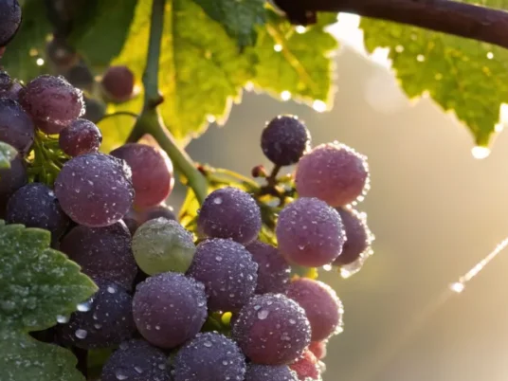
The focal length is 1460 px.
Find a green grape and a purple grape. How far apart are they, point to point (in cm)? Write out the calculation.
Green grape: at (162, 246), depth ≈ 30.8 cm
Purple grape: at (95, 190), depth ≈ 29.7 cm
Difference across the image ≈ 1.7 cm
Depth difference = 30.8 − 29.7 = 1.1 cm
Total distance = √(difference across the image² + depth difference²) = √(1.7² + 1.1²) = 2.0 cm
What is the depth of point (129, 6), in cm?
40.8
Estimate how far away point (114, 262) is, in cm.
31.0
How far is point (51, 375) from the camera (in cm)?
28.2
